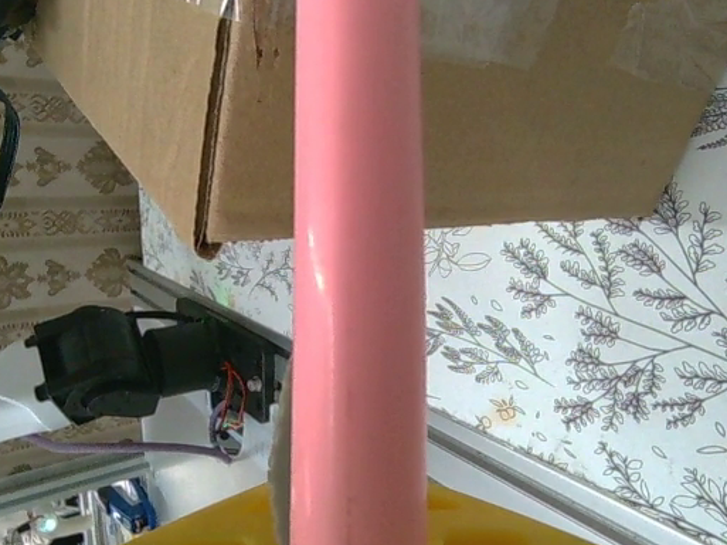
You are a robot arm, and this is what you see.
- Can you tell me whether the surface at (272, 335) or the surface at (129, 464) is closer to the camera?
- The surface at (272, 335) is the nearer one.
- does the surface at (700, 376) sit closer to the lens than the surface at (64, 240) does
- Yes.
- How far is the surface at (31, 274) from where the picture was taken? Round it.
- 0.69 m, roughly.
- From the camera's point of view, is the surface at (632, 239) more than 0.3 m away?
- No.
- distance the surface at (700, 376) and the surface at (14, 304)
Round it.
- Just about 0.74 m.
